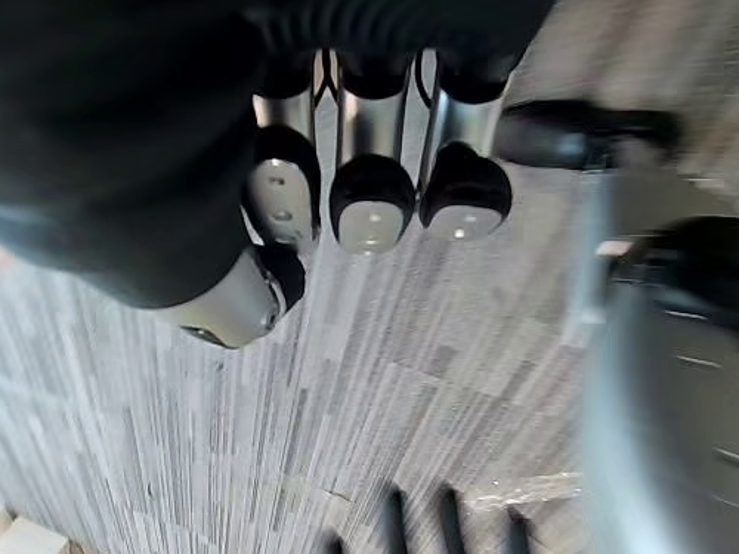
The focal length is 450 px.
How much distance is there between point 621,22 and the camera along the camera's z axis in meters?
0.504

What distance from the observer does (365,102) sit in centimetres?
11.4

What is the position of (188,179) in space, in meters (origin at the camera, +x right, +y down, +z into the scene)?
(-0.026, -0.014, 0.064)

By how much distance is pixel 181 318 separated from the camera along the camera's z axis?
0.359 feet

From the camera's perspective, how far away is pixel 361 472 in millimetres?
1108

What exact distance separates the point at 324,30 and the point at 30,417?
6.466ft

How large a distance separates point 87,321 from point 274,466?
627 mm

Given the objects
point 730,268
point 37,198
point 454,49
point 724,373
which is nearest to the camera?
point 37,198

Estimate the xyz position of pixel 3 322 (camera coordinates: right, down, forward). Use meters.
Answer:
(-1.038, 0.129, 1.182)

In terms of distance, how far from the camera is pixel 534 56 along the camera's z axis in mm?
538

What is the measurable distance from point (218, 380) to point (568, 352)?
0.758m

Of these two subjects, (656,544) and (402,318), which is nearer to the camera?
(656,544)

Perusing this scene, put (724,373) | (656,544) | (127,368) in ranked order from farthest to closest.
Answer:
(127,368)
(724,373)
(656,544)

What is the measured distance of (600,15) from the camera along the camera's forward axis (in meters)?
0.504

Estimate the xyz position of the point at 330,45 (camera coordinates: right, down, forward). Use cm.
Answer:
(-0.6, -3.6, 7.2)

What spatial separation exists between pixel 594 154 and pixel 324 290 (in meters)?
0.453

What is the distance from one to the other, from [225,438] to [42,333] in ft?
1.903

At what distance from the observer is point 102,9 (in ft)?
0.147

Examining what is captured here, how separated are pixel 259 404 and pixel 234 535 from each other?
909 millimetres

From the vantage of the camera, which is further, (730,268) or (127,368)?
(127,368)

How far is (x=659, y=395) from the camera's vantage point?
15.6 centimetres

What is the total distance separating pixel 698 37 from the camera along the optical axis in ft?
1.627
